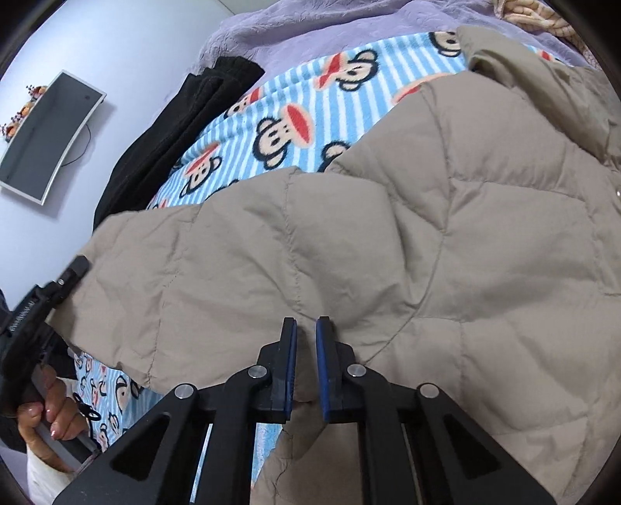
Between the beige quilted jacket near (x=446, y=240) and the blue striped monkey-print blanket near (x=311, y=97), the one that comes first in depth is the beige quilted jacket.
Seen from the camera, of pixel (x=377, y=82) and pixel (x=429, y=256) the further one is pixel (x=377, y=82).
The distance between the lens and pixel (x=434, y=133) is 10.4 cm.
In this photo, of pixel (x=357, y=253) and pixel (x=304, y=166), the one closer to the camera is pixel (x=357, y=253).
